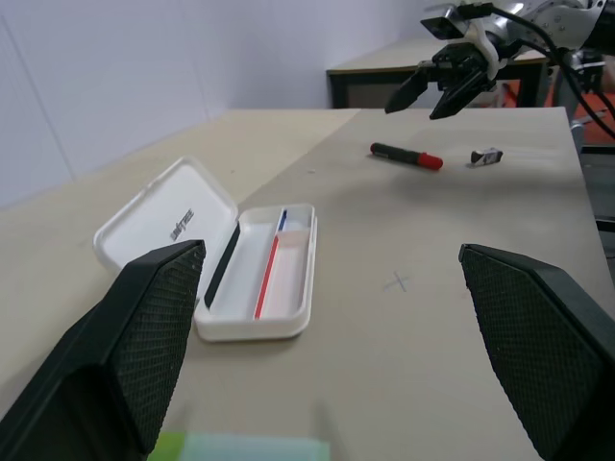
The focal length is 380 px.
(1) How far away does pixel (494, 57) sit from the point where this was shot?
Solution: approximately 40.3 centimetres
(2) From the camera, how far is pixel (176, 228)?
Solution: approximately 33.0 centimetres
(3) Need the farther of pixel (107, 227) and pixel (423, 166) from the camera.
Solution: pixel (423, 166)
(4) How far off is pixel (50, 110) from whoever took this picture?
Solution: approximately 65.6 centimetres
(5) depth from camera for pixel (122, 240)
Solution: approximately 26.9 centimetres
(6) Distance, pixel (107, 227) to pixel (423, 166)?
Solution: approximately 42.0 centimetres
